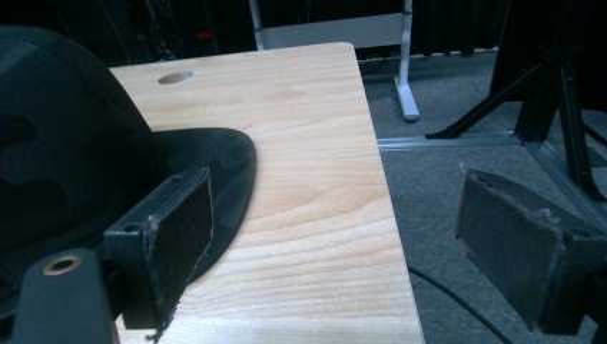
[request] Is the separation between the cap seen at <78, 151> and the camera under 38 centimeters? (yes/no)
[reply] yes
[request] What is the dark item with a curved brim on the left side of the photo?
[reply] It is a black cap.
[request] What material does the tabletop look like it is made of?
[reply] Light wood
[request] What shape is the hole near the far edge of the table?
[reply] The hole is round, and looks oval from this angle.
